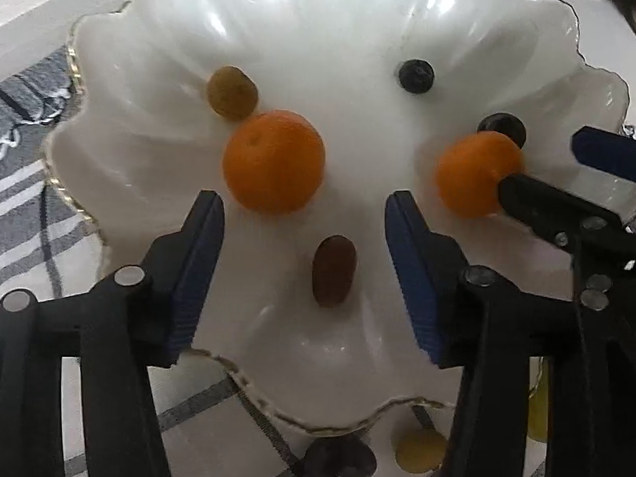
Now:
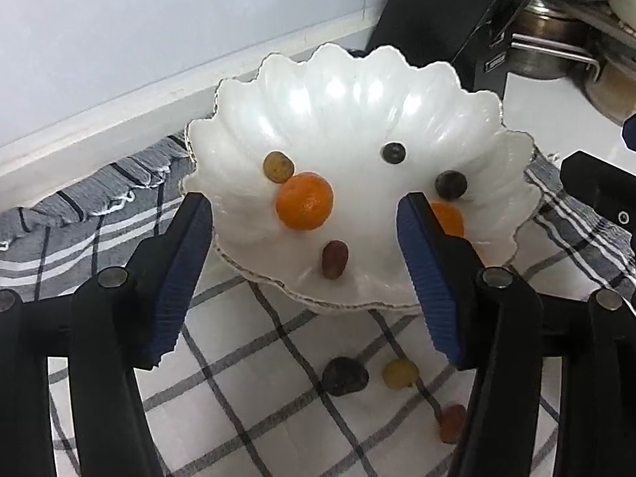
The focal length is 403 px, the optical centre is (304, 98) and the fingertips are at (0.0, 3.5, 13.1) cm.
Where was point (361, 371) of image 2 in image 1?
[365, 455]
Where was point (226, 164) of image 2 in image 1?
[140, 88]
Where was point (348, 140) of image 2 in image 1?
[344, 49]
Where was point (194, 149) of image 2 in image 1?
[82, 67]
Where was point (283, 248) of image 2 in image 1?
[240, 242]
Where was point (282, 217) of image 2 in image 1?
[236, 188]
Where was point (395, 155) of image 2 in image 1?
[418, 80]
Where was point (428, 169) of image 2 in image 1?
[468, 106]
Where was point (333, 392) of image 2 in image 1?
out of view
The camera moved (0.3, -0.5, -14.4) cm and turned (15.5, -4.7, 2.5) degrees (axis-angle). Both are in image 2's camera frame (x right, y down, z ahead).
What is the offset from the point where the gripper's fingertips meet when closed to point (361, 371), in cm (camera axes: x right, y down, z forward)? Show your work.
Same point in image 1: (365, 455)
Lens distortion: too large to triangulate
Depth by eye ≈ 20.8 cm
Right of the camera ≈ 3.6 cm
Down from the camera ≈ 17.1 cm
Offset = (right, down, depth) - fingertips = (3.6, 17.1, 20.8) - (0.0, 3.5, 13.1) = (3.6, 13.6, 7.7) cm
Would the fingertips close on that exact spot? no
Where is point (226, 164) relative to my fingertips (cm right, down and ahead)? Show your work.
Same point in image 1: (140, 88)
Lens distortion: small
With the camera's turn undone = (140, 88) rotated by (-15.5, 4.7, -2.5) degrees = (175, 204)
Parallax in x = 175 - 226 = -51 px
Pixels from centre = 175 - 304 = -129 px
Depth = (focal length × move right - pixels from centre × move ahead) / parallax = (403 × 0.3 - (-129) × (-14.4)) / (-51) = (120.9 - 1857.6) / (-51) = -1736.7 / (-51) = 34.1 cm
Right of the camera ≈ -6.7 cm
Down from the camera ≈ 5.8 cm
Offset = (right, down, depth) - fingertips = (-6.7, 5.8, 34.1) - (0.0, 3.5, 13.1) = (-6.7, 2.3, 21.0) cm
Would the fingertips close on that exact spot? no
